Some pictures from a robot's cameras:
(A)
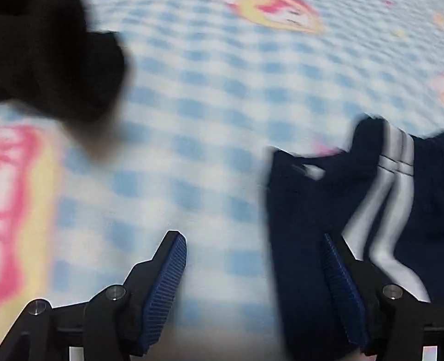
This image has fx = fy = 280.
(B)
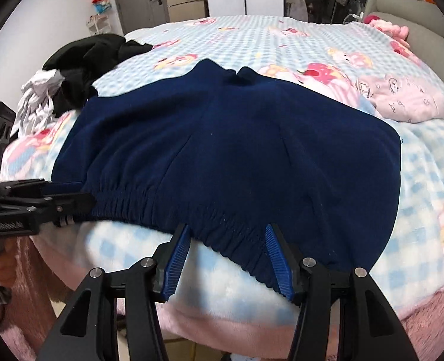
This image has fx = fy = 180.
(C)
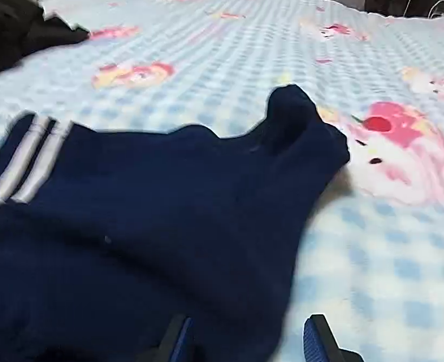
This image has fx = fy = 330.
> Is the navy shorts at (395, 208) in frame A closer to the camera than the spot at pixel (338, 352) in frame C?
No.
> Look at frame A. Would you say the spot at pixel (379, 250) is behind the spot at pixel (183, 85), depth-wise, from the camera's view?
No.
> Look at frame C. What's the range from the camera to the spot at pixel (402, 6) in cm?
Approx. 165.6 cm.
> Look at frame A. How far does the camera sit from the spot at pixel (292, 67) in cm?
Approx. 20.7 cm.
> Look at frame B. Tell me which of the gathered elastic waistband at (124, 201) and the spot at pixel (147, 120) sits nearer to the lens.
The gathered elastic waistband at (124, 201).
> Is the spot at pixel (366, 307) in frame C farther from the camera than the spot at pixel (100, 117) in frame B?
No.
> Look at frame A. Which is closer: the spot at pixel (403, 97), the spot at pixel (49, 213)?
The spot at pixel (49, 213).
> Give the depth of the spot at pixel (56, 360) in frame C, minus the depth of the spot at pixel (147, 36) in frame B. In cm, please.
-66.5 cm.
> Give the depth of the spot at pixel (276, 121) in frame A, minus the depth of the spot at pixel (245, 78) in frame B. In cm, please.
-4.6 cm.
